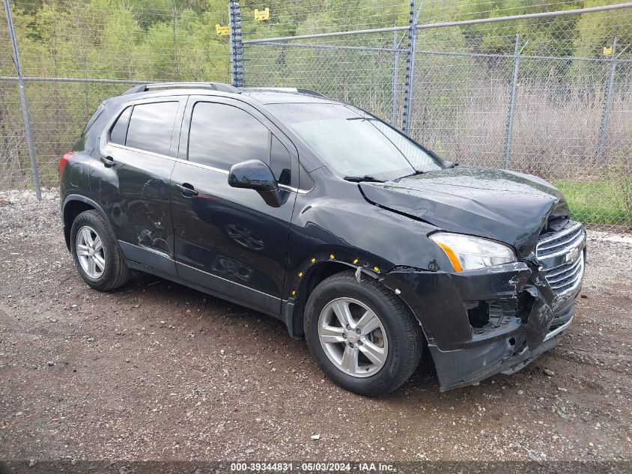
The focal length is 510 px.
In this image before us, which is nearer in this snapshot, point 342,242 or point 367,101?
point 342,242

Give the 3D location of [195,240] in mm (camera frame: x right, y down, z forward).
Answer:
(-894, 28, 3741)

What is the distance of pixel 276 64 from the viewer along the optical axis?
1065 cm

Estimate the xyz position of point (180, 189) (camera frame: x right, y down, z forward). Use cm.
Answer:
(-100, -35, 375)

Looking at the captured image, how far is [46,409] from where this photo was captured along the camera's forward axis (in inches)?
118

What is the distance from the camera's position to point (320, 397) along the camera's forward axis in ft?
10.2

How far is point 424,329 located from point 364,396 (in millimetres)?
636

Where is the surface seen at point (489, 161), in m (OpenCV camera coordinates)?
(2.89, -1.26, 8.44)

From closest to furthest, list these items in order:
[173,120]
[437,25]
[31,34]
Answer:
[173,120], [437,25], [31,34]

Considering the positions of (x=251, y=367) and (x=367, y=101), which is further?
(x=367, y=101)

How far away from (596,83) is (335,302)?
929 centimetres

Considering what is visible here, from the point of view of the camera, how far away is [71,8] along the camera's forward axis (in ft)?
44.1

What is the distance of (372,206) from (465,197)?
0.55m

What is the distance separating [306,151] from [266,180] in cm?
36

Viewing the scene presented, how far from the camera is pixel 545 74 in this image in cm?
1123

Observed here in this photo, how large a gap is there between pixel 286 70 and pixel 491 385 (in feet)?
30.0

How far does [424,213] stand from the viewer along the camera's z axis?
2.86 m

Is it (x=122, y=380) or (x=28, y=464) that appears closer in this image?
(x=28, y=464)

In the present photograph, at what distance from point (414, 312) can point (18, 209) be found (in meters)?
7.55

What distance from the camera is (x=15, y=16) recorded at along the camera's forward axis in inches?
527

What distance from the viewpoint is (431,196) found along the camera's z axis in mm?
2984

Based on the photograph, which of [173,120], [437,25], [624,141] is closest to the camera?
[173,120]

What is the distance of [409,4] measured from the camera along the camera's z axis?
6.40m
